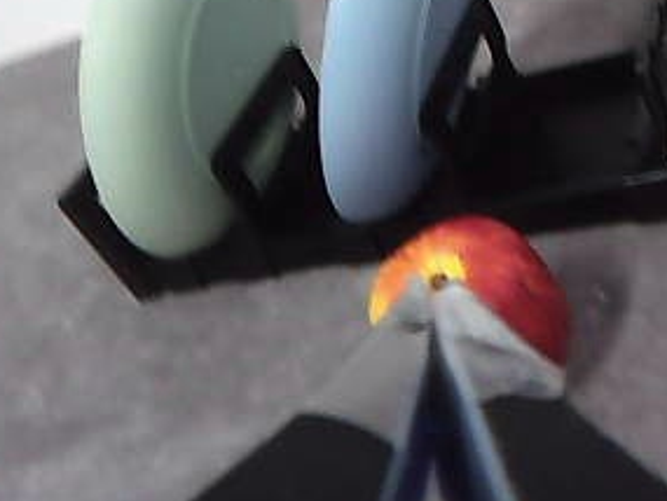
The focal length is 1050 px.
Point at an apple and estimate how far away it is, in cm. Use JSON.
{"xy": [480, 254], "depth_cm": 38.1}
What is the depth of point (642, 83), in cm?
52.3
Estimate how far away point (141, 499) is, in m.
0.462
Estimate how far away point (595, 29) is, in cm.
60.5
